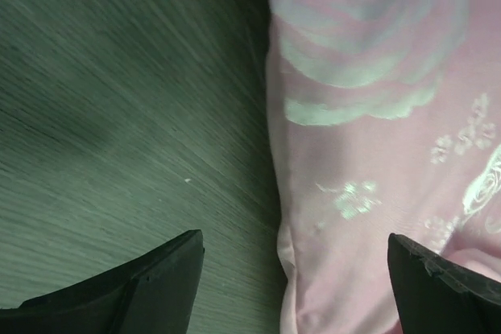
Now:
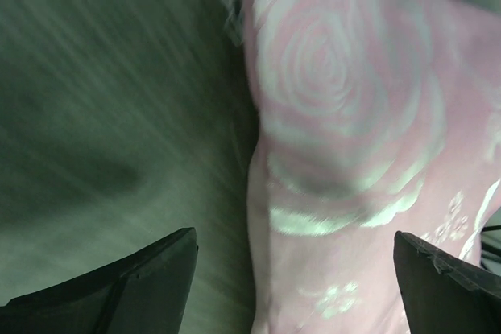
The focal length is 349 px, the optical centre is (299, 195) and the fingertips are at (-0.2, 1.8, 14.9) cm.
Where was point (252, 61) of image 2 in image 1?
out of view
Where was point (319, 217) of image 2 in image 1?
[333, 106]
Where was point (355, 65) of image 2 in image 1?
out of view
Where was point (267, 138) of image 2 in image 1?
[276, 16]
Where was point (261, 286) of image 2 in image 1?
[282, 187]
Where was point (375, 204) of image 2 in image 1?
[391, 94]
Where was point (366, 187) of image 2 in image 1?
[380, 75]
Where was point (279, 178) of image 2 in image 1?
[291, 61]
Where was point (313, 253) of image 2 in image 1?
[329, 144]
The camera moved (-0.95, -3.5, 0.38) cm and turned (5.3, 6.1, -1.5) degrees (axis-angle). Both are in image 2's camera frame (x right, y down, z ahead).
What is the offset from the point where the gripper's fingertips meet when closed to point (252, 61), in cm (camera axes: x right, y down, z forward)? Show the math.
Same point in image 1: out of view, so can't triangulate
Depth ≈ 12.6 cm
Right of the camera = (x - centre x) · depth / focal length = (252 - 299) · 12.6 / 349 = -1.7 cm
Down from the camera = (y - centre y) · depth / focal length = (61 - 195) · 12.6 / 349 = -4.8 cm
From the fingertips = (right, down, depth) - fingertips = (-1.7, -4.8, 12.6) - (-0.2, 1.8, 14.9) = (-1.5, -6.6, -2.3) cm
If I closed now, would that point be between the fingertips? no
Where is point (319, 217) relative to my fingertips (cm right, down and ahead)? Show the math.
Same point in image 1: (333, 106)
Lens distortion: small
With the camera's turn undone = (333, 106) rotated by (-5.3, -6.1, 1.5) degrees = (297, 140)
Parallax in y = 140 - 217 = -77 px
Pixels from centre = 140 - 195 = -55 px
Depth = (focal length · move down - pixels from centre · move ahead) / parallax = (349 · (-3.5) - (-55) · 0.38) / (-77) = (-1221.5 - (-20.9)) / (-77) = -1200.6 / (-77) = 15.6 cm
Right of the camera = (x - centre x) · depth / focal length = (319 - 299) · 15.6 / 349 = 0.9 cm
Down from the camera = (y - centre y) · depth / focal length = (217 - 195) · 15.6 / 349 = 1.0 cm
From the fingertips = (right, down, depth) - fingertips = (0.9, 1.0, 15.6) - (-0.2, 1.8, 14.9) = (1.1, -0.8, 0.7) cm
If I closed now, would that point be between the fingertips? maybe
